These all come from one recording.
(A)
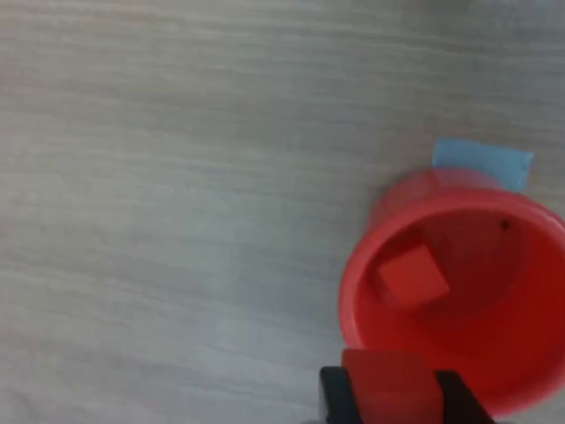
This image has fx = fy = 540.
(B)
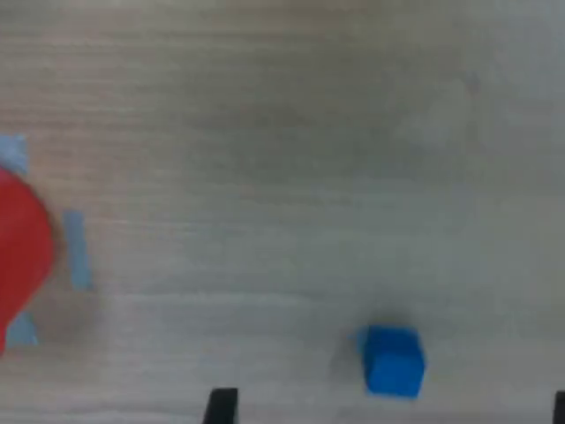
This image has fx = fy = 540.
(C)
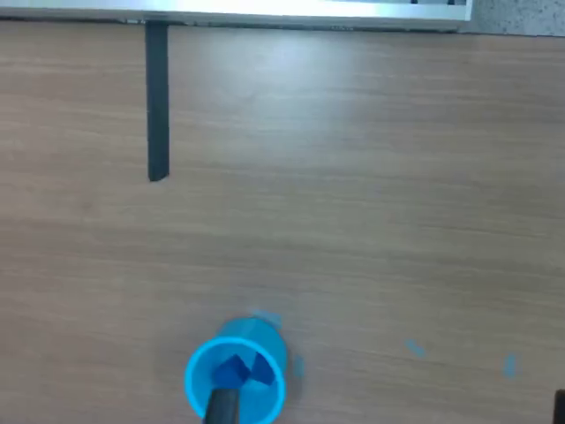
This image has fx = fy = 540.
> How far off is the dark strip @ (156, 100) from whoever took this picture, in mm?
557mm
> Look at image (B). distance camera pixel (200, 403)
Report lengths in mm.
311mm
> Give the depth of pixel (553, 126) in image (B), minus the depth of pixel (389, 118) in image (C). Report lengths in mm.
-280mm
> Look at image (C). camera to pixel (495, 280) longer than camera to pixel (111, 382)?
No
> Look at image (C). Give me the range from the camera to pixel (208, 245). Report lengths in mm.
578mm
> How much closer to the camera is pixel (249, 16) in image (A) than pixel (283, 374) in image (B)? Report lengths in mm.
46mm
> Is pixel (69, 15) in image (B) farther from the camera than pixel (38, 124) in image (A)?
No
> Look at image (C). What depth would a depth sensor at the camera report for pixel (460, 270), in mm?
541mm
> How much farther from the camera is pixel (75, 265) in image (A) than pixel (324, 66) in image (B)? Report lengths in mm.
80mm
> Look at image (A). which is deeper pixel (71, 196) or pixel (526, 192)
Pixel (71, 196)
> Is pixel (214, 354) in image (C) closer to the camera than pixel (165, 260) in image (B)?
No
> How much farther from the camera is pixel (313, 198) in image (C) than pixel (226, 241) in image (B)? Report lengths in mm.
281mm
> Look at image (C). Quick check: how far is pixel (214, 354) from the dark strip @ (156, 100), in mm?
273mm
